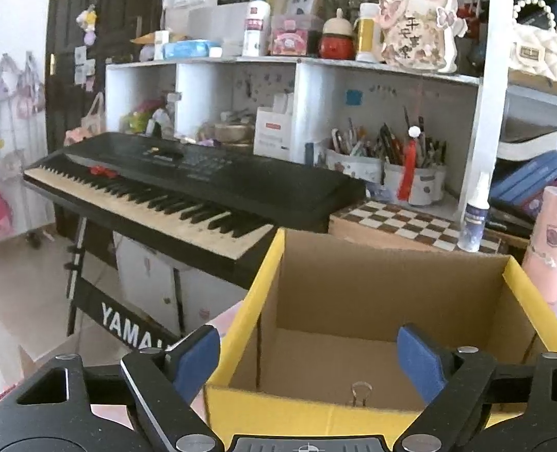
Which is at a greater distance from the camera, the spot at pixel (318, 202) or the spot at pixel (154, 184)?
The spot at pixel (154, 184)
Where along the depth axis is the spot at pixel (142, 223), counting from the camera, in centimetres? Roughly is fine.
64 centimeters
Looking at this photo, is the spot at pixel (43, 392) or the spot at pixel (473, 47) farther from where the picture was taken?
The spot at pixel (473, 47)
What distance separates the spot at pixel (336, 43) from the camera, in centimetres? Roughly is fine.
71 centimeters
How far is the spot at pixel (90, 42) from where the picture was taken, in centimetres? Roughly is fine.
158 centimeters
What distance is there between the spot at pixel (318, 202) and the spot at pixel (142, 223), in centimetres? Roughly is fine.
31 centimeters
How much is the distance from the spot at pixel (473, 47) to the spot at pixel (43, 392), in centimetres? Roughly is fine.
74 centimeters
